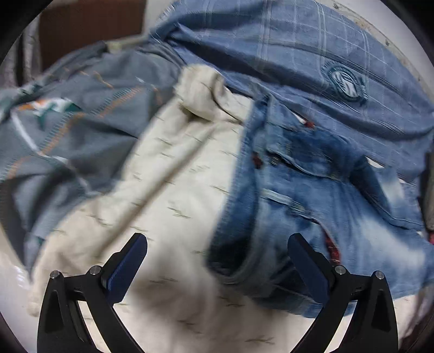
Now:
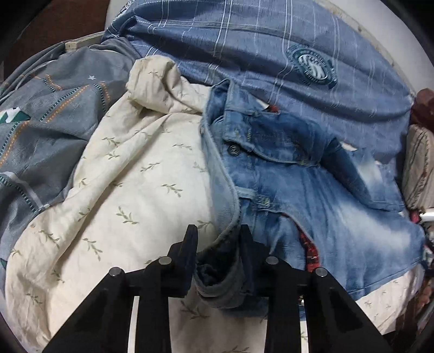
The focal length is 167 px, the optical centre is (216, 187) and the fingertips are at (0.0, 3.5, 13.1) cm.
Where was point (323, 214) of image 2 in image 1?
[348, 224]
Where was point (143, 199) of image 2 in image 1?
[195, 197]
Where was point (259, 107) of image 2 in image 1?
[297, 123]
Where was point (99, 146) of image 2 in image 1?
[152, 145]
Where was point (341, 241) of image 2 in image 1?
[361, 251]
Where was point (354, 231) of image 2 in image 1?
[374, 243]
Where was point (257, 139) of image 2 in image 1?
[295, 153]
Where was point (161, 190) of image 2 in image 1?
[211, 191]
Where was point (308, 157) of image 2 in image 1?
[339, 173]
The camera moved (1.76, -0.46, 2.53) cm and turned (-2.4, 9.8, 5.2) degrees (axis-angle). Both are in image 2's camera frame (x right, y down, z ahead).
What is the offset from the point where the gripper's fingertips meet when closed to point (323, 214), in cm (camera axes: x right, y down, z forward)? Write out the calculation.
In image 1: (348, 224)
Lens distortion: too large to triangulate
Estimated depth ≈ 17.2 cm
Right of the camera ≈ 13.2 cm
Down from the camera ≈ 3.3 cm
From the fingertips = (right, down, depth) - fingertips = (13.2, 3.3, 17.2) - (0.0, 3.5, 13.1) = (13.2, -0.2, 4.1) cm
Between the fingers? no
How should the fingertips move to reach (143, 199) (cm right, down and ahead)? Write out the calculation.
In image 1: (195, 197)
Lens distortion: too large to triangulate
Estimated depth ≈ 15.8 cm
Right of the camera ≈ -7.3 cm
Down from the camera ≈ 1.2 cm
From the fingertips = (right, down, depth) - fingertips = (-7.3, 1.2, 15.8) - (0.0, 3.5, 13.1) = (-7.3, -2.3, 2.7) cm
Between the fingers? no
